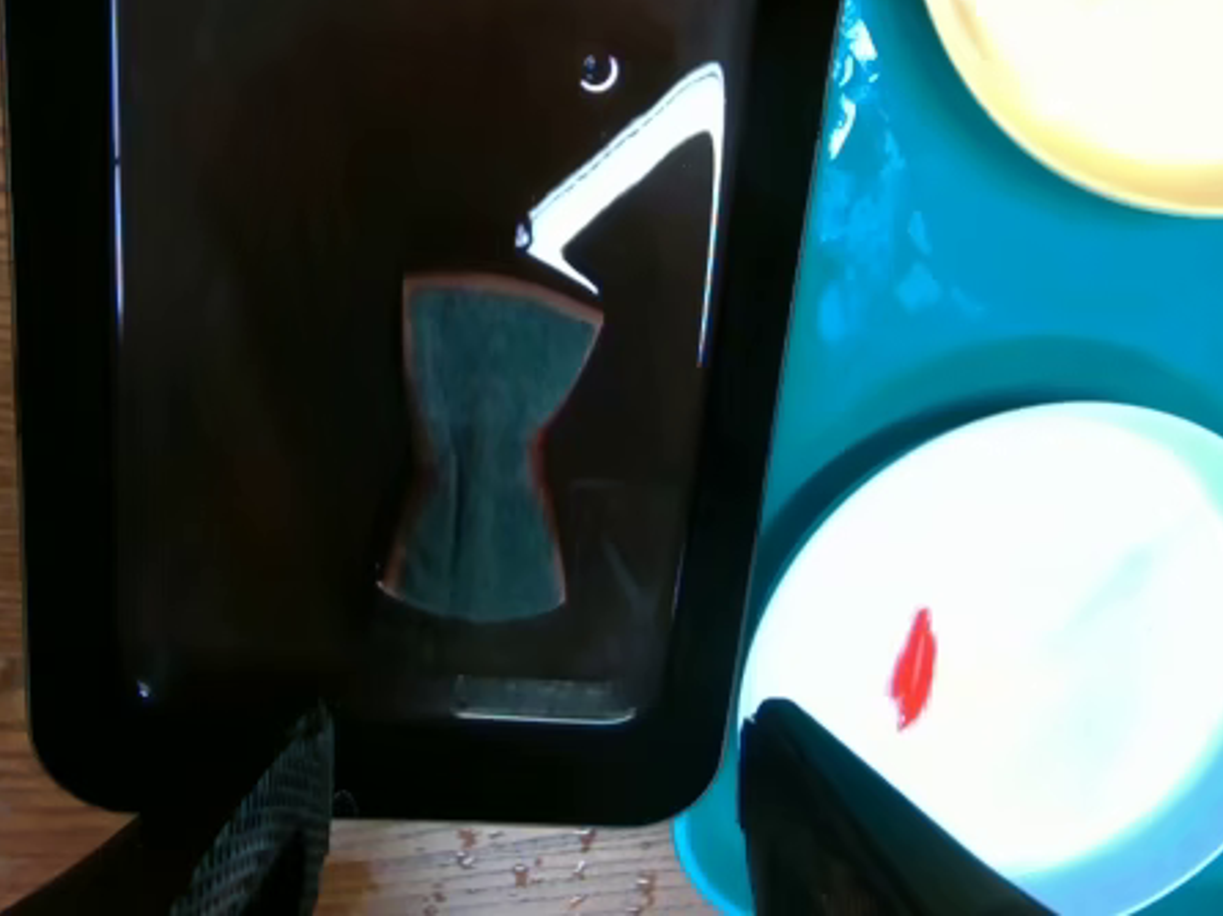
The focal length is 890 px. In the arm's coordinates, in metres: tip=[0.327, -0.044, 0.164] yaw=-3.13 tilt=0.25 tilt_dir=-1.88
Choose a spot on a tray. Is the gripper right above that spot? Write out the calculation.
Tray: pixel (1004, 294)
Spot straight below the gripper: (493, 435)
Gap right in the image: about 0.152 m
Gap up in the image: about 0.037 m
Image right, in the arm's axes = (cos(yaw), sin(yaw)) = (cos(-3.13), sin(-3.13)) = (-1.000, -0.012)
Image up, in the arm's axes = (-sin(yaw), cos(yaw)) = (0.012, -1.000)
Move = gap right * image right + gap up * image up = 0.152 * (-1.000, -0.012) + 0.037 * (0.012, -1.000) = (-0.152, -0.039) m
Target = tip + move = (0.327, -0.044) + (-0.152, -0.039) = (0.175, -0.083) m
Length of the move = sqrt((-0.152)^2 + (-0.039)^2) = 0.157 m
Lined up (within 0.02 m)? 0.157 >= 0.02, so no
